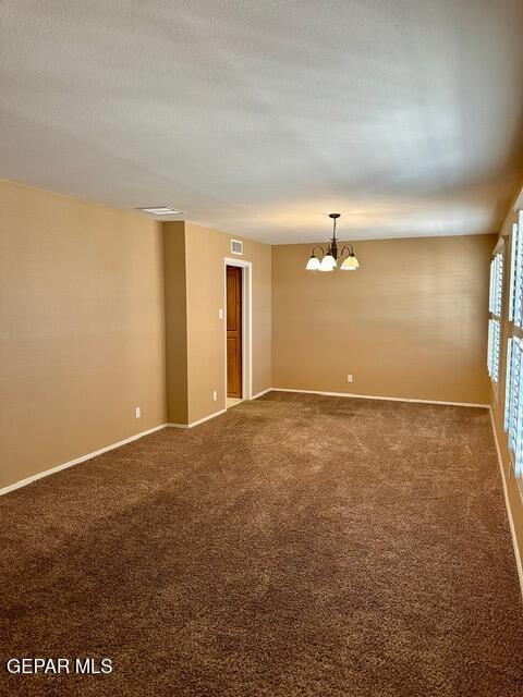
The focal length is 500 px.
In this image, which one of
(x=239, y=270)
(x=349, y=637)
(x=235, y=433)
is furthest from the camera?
(x=239, y=270)

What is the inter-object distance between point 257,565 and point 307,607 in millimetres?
473

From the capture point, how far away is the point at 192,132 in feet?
8.86

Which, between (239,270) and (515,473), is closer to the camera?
(515,473)

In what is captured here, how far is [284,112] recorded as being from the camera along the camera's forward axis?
242 cm

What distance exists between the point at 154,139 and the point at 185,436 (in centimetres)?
351

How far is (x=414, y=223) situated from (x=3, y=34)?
4.98 m

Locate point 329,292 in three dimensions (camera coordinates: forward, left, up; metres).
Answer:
(7.84, -1.07, 0.88)

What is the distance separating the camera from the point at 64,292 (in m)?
4.45

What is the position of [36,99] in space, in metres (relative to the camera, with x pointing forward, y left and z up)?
(2.25, 1.01, 1.12)

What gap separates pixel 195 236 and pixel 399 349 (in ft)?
11.4

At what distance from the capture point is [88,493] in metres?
3.97

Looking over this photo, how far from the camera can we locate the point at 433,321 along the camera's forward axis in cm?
721

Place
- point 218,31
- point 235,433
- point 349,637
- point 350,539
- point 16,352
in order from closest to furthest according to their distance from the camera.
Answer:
point 218,31 → point 349,637 → point 350,539 → point 16,352 → point 235,433

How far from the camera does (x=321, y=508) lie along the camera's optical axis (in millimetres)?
3707

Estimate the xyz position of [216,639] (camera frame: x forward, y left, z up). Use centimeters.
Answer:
(225, 20, -131)

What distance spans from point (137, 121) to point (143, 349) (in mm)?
3309

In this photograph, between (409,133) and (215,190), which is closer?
(409,133)

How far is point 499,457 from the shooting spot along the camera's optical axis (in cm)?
472

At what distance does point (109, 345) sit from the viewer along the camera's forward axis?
16.5 ft

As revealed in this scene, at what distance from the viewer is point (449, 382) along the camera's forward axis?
7211 mm

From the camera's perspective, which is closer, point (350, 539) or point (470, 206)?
point (350, 539)

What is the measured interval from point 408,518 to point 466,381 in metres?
4.11
